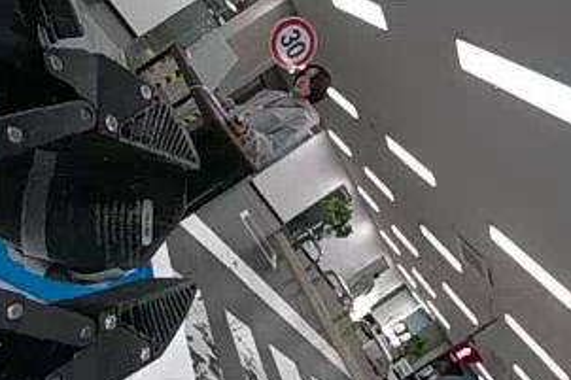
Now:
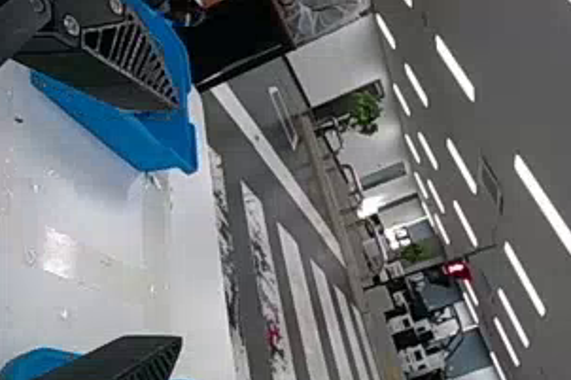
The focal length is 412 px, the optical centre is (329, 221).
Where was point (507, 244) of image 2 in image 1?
[508, 316]
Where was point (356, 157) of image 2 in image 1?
[337, 262]
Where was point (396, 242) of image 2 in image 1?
[396, 339]
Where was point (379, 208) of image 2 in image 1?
[371, 307]
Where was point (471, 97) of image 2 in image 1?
[432, 183]
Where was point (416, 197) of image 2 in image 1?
[405, 288]
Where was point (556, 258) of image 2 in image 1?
[561, 318]
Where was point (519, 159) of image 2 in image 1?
[493, 229]
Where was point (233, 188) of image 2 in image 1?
[217, 318]
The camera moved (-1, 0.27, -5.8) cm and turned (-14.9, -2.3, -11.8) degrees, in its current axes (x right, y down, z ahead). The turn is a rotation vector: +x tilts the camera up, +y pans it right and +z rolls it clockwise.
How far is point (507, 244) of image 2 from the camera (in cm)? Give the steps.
In image 1: (508, 316)
Lens distortion: small
Corrected for the turn = (508, 316) rotated by (14.9, 2.3, 11.8) degrees = (509, 244)
Parallax in x = 509 - 507 = 2 px, too small to triangulate
Depth ≈ 638.4 cm
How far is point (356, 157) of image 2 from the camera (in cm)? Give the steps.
In image 1: (337, 262)
Lens distortion: small
Corrected for the turn = (337, 262) rotated by (14.9, 2.3, 11.8) degrees = (356, 157)
Parallax in x = 356 - 356 = 0 px, too small to triangulate
Depth ≈ 875.1 cm
